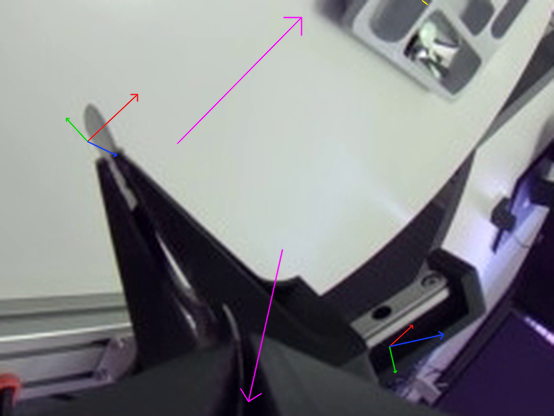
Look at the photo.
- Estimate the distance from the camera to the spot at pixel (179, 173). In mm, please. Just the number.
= 446
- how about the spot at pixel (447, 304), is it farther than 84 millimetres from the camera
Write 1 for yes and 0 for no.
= 1
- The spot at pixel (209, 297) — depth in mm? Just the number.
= 139
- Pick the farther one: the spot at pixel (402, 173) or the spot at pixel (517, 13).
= spot at pixel (402, 173)
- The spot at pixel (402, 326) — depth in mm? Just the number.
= 169
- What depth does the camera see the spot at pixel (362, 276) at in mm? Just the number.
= 928
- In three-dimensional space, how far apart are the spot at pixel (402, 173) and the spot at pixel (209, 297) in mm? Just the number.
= 654
